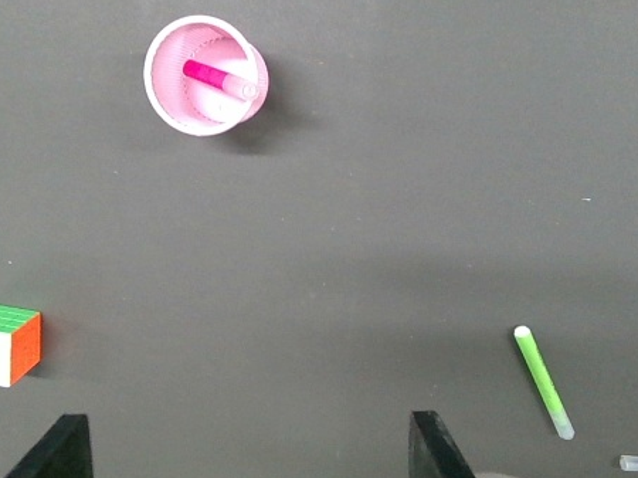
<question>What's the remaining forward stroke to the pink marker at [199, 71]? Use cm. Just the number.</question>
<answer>33.9</answer>
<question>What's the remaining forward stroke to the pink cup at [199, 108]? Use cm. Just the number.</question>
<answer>37.3</answer>
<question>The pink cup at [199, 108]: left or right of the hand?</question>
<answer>left</answer>
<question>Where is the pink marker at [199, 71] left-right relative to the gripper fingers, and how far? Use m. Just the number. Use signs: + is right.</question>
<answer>-0.068</answer>
